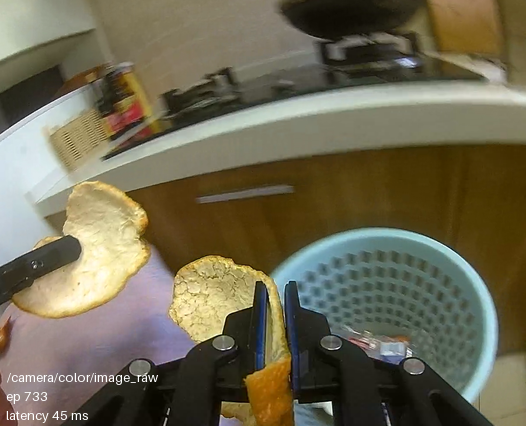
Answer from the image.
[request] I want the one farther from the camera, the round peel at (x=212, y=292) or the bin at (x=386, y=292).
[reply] the bin
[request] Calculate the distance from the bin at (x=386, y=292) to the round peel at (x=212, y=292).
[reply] 32.0 centimeters
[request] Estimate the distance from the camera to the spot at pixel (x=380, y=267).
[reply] 34.6 centimeters
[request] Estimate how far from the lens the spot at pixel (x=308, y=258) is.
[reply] 33.6 centimeters
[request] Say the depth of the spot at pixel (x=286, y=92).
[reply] 35.6 centimeters
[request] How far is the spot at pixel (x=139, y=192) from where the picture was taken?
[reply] 43.8 centimeters
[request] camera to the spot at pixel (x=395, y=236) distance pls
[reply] 31.2 centimeters
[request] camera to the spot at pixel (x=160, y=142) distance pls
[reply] 40.0 centimeters
